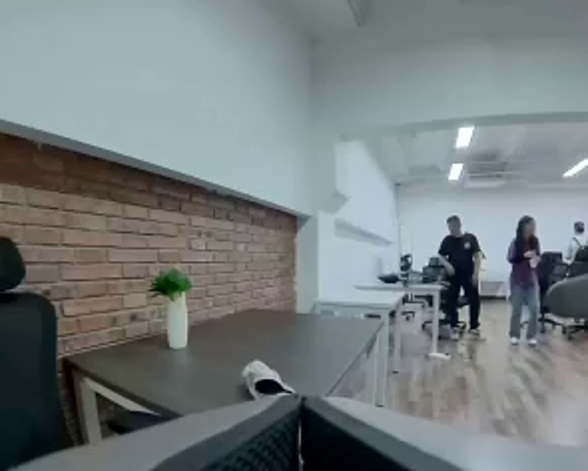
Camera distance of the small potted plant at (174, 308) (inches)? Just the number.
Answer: 39.7
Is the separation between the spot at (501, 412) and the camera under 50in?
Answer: No.
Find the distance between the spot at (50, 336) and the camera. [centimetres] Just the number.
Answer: 66.1
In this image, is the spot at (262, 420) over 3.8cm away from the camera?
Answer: Yes.
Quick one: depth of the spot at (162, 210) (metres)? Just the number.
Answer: 1.254
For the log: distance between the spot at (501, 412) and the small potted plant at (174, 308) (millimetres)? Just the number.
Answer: 2246
